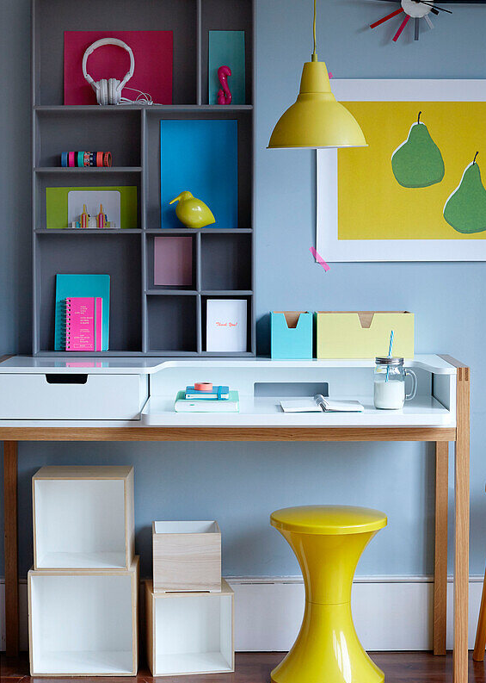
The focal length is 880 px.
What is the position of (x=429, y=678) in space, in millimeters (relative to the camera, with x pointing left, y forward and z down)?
(-598, 2831, 1076)

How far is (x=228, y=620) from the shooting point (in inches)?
113

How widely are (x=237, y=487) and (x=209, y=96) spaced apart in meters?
1.35

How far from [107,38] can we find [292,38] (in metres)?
0.63

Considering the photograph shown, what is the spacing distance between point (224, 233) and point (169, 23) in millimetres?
742

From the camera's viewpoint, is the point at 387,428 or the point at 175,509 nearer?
the point at 387,428

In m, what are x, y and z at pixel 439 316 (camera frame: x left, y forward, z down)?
(-0.69, 3.06, -0.09)

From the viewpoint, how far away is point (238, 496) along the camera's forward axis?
310 centimetres

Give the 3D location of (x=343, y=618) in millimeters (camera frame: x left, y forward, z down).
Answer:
(-312, 2741, 856)

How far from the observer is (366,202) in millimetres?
3030

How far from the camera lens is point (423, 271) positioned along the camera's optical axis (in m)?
3.06

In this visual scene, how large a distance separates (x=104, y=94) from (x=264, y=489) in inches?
57.1

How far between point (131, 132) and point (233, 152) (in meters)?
0.36

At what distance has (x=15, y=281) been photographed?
308 centimetres

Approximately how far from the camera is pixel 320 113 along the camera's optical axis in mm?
2500

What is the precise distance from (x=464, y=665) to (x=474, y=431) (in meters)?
0.79

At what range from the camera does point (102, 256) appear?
3086 millimetres

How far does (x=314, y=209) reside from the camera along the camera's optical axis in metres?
3.04

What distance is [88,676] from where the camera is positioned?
2.84m
